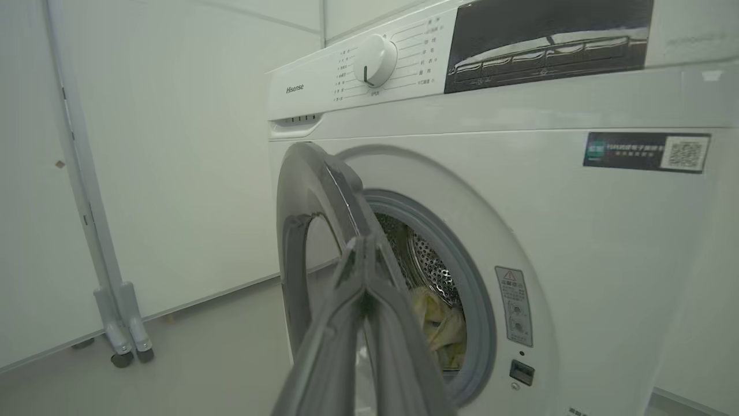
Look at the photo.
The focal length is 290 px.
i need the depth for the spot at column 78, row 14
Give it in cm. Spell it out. Seventy-nine centimetres
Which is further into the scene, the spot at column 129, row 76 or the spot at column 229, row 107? The spot at column 229, row 107
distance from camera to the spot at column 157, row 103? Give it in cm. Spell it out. Ninety-seven centimetres
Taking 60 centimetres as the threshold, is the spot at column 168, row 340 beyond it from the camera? Yep
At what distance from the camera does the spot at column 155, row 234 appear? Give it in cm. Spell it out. One hundred five centimetres
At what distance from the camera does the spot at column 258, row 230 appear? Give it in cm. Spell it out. One hundred thirty-three centimetres
